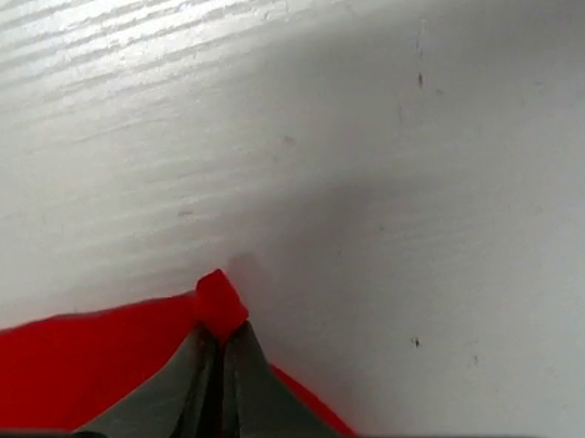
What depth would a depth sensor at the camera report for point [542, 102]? approx. 13.6cm
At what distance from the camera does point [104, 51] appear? approx. 13.0cm
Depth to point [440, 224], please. approx. 14.4cm
